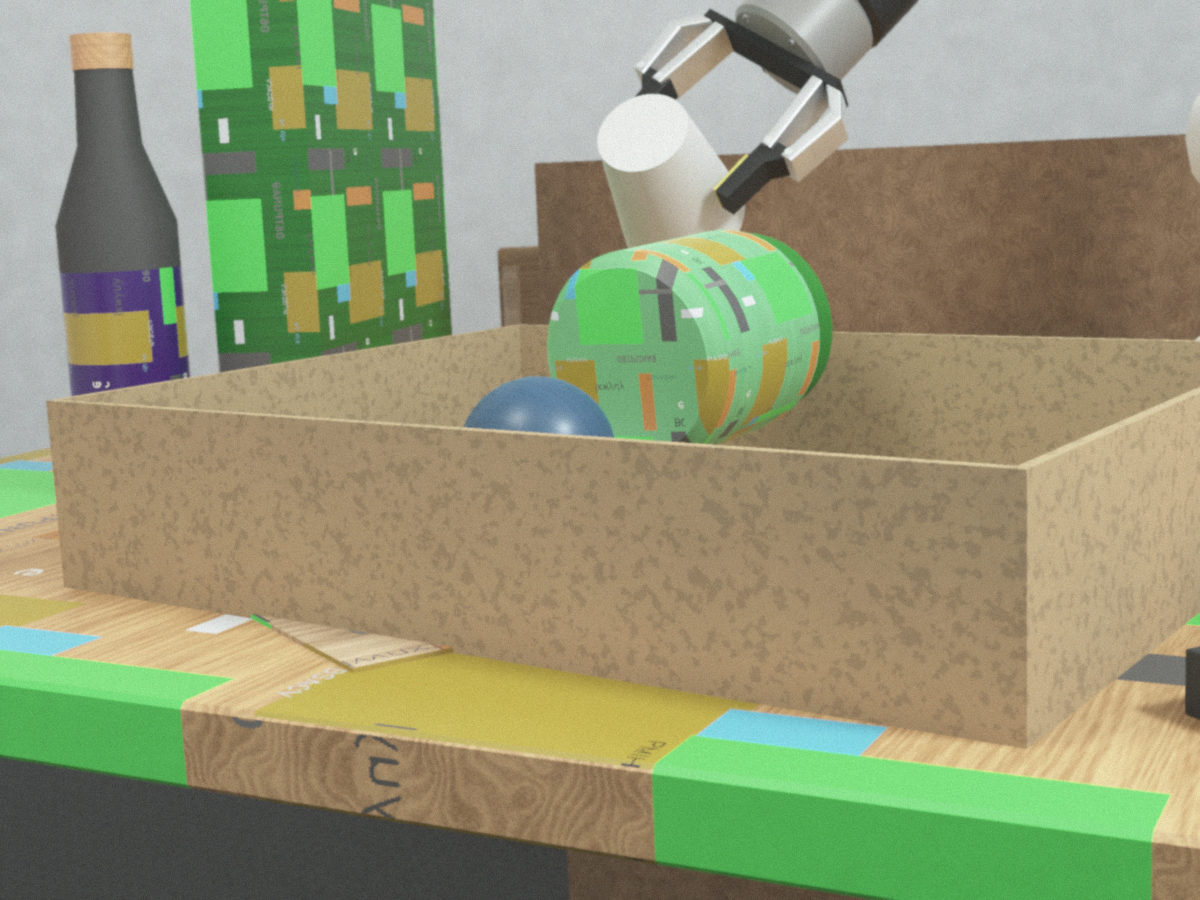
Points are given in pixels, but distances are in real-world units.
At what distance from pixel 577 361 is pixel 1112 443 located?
25.8 cm

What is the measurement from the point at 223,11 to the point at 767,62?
30.0 cm

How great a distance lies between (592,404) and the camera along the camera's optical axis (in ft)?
1.976

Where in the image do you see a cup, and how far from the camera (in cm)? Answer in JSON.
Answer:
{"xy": [661, 172], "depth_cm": 90.1}

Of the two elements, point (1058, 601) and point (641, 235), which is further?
point (641, 235)

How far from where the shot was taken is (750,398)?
2.236ft

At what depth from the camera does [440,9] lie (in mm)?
3925

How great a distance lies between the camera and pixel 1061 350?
2.412 ft

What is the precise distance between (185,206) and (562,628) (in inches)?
143.81

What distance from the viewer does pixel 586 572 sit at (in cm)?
52.7

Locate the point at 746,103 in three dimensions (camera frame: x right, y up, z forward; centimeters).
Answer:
(33.8, 80.0, 395.2)

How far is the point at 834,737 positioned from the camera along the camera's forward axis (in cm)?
46.7

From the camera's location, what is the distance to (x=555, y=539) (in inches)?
20.97

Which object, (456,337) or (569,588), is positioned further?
(456,337)

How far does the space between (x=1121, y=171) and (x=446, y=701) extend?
1009 millimetres

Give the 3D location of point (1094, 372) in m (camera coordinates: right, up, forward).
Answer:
(0.210, 0.033, 0.728)

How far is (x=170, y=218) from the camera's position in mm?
862

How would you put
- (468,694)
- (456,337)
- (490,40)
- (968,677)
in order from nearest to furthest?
(968,677), (468,694), (456,337), (490,40)
